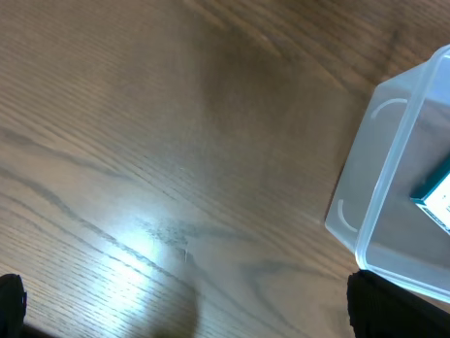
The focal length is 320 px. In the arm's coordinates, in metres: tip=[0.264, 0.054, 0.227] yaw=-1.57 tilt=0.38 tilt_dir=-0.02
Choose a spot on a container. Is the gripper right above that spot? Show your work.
Container: at (433, 105)
Where the gripper would land: (192, 191)
Offset right in the picture ≈ 0.248 m
Offset up in the picture ≈ 0.094 m
Picture right, in the arm's axes = (cos(yaw), sin(yaw)) = (cos(-1.57), sin(-1.57)) = (0.001, -1.000)
Picture up, in the arm's axes = (-sin(yaw), cos(yaw)) = (1.000, 0.001)
Move = offset right × picture right + offset up × picture up = 0.248 × (0.001, -1.000) + 0.094 × (1.000, 0.001) = (0.094, -0.248) m
Target = tip + move = (0.264, 0.054) + (0.094, -0.248) = (0.358, -0.194) m
Length of the move = √(0.094² + (-0.248)²) = 0.265 m
Lined up (within 0.02 m)? 0.265 ≥ 0.02, so no
